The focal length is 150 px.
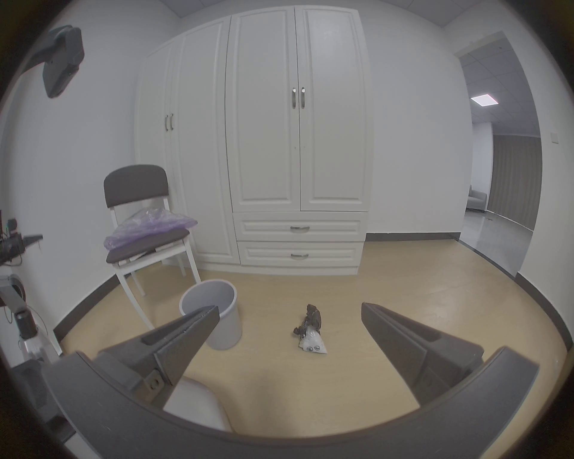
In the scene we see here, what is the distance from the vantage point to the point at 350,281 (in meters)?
0.948

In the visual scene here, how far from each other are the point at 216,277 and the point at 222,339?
0.578 metres

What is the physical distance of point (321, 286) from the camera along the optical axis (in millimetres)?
917

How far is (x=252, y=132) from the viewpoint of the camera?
0.721 m

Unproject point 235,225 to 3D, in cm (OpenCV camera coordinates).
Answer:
(-31.7, -2.9, 91.8)

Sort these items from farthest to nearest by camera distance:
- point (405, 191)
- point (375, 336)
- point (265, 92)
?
point (405, 191) → point (265, 92) → point (375, 336)

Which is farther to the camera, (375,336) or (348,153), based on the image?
(348,153)

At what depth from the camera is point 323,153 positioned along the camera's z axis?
2.421ft

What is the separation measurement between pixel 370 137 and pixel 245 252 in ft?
3.262

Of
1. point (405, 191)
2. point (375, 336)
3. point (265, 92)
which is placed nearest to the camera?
point (375, 336)

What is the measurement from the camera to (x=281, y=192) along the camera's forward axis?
2.721 ft

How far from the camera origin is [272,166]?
0.782 metres

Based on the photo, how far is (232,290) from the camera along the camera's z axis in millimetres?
593

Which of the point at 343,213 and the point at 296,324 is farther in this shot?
the point at 343,213

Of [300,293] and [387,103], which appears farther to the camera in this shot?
[387,103]

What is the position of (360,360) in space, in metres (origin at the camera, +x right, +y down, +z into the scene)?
(0.287, 0.517, 0.465)

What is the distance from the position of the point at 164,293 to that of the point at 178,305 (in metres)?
0.190

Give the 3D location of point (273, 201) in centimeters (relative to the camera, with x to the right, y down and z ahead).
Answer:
(-7.6, -15.7, 85.0)

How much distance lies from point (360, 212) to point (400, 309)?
59.3 cm

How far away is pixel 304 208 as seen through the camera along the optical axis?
849mm

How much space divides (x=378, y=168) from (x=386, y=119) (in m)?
0.475

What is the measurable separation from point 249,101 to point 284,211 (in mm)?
631

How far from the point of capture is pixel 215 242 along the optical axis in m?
0.978
